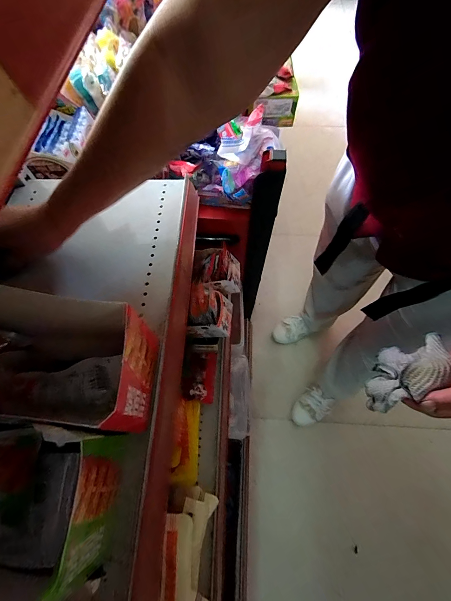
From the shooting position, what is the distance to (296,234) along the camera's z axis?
127.9 cm

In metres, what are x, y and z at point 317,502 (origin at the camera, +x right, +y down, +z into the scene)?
(0.371, 0.813, 1.210)

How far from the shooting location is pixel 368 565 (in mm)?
935

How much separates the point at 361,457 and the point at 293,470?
12.16 inches

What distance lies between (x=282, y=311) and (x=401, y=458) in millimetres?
827

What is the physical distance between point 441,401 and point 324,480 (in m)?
1.154

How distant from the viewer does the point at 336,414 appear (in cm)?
106.6

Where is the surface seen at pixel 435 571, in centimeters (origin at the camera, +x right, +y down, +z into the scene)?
(68.3, 87.6, 99.4)

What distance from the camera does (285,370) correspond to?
1.092m

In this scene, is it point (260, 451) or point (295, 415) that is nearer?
point (295, 415)

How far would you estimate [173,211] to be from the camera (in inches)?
16.25

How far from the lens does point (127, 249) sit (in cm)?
38.2

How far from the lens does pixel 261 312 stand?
123.5cm

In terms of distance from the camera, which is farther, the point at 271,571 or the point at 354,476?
the point at 354,476

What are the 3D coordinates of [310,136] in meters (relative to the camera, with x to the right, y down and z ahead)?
(0.521, -1.016, 1.679)

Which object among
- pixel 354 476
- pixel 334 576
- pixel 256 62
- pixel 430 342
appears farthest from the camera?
pixel 354 476

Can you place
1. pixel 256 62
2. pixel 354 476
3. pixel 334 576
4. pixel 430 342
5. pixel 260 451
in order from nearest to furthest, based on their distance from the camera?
pixel 256 62 < pixel 430 342 < pixel 334 576 < pixel 354 476 < pixel 260 451

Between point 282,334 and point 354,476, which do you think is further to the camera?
point 354,476

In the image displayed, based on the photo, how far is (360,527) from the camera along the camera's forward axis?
1.084m

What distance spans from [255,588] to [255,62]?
52.27 inches

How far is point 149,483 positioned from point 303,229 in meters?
1.202

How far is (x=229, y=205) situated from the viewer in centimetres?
57.7

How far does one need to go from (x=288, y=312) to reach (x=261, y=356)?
0.806 ft
